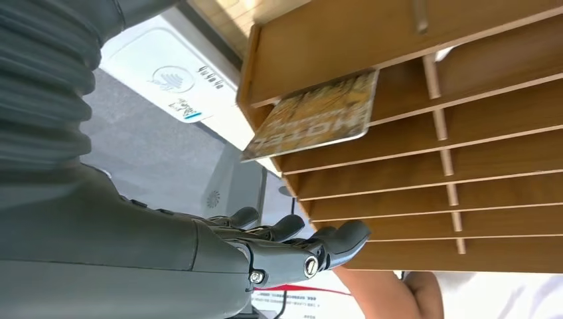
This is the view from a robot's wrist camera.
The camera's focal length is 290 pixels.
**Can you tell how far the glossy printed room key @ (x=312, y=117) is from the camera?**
0.125 meters

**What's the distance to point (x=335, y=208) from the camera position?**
0.227 meters

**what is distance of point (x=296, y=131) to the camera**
0.121 meters

